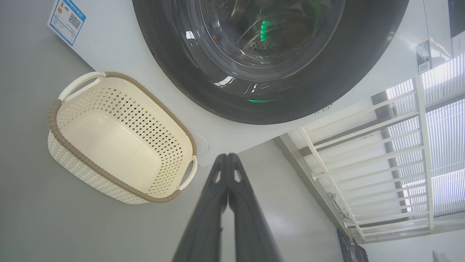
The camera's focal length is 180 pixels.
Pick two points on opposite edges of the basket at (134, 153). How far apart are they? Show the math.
True size ≈ 28.3 cm
Opposite edges: (62, 92), (179, 191)
Apparent size = √((179 − 62)² + (191 − 92)²) = 153 px
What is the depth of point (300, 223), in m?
1.17
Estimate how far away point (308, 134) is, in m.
1.48
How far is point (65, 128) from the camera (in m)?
0.35
